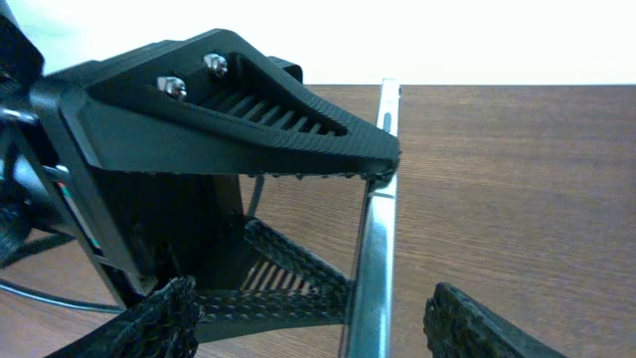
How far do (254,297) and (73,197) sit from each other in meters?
0.077

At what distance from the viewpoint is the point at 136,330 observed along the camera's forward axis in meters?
0.066

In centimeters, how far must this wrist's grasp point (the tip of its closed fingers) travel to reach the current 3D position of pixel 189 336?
3.8

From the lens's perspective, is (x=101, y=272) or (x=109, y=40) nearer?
(x=101, y=272)

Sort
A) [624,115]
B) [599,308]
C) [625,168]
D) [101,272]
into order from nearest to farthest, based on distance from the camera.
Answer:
[101,272], [599,308], [625,168], [624,115]

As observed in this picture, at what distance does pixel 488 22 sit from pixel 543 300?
278 millimetres

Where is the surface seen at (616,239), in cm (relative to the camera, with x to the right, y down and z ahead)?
(26.5, 5.4, 28.1)

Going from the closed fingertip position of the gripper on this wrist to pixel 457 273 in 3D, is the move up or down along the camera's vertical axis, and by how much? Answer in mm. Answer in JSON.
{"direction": "down", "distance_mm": 56}

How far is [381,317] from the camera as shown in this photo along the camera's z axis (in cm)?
6.2

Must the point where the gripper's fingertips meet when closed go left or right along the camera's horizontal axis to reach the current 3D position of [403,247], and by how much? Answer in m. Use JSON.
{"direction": "right", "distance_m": 0.091}

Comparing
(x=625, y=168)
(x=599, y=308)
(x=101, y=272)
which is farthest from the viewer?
(x=625, y=168)

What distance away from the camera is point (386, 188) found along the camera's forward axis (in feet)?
0.276

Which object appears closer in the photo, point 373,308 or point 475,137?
point 373,308

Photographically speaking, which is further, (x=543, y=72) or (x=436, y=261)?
(x=543, y=72)

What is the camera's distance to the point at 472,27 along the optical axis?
1.149ft

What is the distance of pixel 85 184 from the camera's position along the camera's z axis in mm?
88

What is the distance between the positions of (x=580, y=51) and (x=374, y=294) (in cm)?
41.3

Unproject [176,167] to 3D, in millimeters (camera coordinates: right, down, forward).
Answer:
(-36, -3, 82)

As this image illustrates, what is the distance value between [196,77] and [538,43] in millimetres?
388

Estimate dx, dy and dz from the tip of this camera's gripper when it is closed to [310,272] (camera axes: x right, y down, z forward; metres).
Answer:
(-0.002, 0.008, 0.051)

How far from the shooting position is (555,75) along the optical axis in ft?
1.205

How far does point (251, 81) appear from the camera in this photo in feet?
0.350

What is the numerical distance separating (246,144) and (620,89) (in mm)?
456

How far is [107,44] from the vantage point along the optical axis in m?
0.570

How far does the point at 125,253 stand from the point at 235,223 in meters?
0.068

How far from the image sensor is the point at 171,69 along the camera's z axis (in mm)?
90

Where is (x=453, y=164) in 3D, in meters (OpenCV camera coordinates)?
(0.157, -0.015, 0.364)
